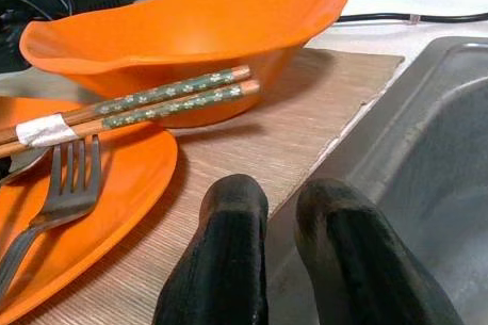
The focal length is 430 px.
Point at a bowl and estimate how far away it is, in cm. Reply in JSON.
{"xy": [199, 30], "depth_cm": 33.2}
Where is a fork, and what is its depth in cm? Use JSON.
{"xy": [71, 200], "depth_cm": 17.6}
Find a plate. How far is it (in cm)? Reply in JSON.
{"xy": [137, 152], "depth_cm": 20.2}
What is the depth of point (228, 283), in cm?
6.4
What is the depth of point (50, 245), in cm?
15.8
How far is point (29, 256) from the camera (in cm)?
15.4
